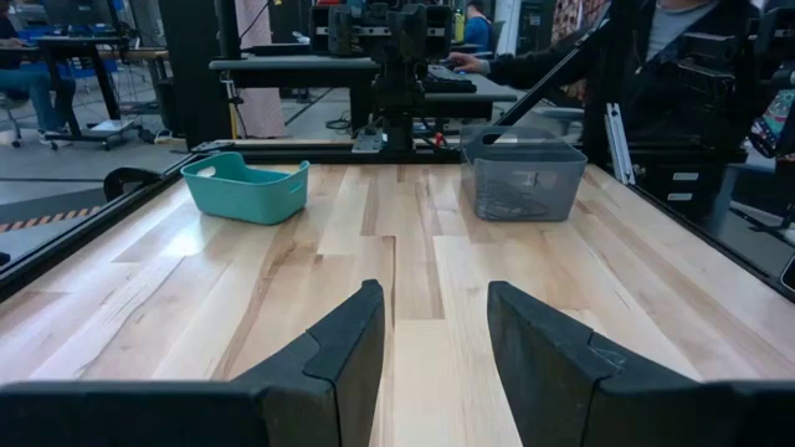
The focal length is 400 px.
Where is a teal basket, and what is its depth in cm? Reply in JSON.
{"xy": [255, 196], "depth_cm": 48.2}
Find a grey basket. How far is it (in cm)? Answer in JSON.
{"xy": [523, 171], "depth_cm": 48.1}
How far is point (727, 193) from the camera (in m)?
0.75
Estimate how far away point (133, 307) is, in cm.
36.0
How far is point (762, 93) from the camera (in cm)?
65.6
